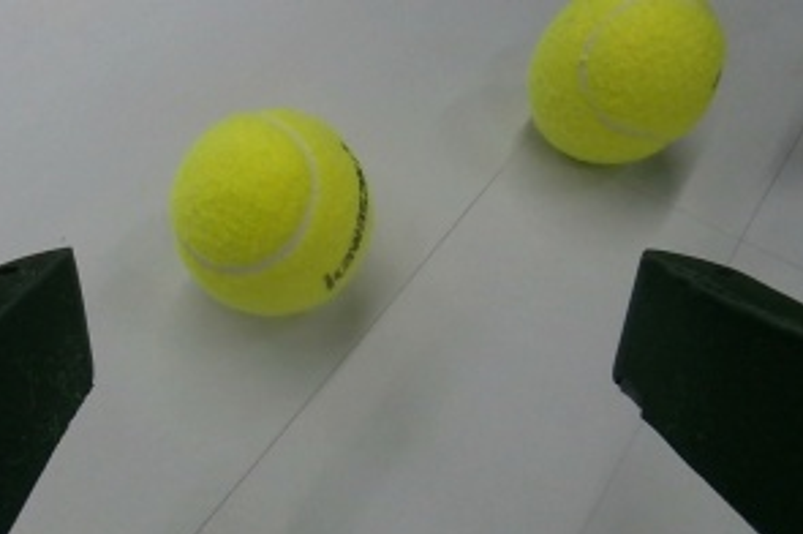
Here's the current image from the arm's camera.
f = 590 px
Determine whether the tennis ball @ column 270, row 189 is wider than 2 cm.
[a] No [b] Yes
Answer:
b
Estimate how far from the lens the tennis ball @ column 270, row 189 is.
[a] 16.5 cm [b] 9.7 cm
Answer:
a
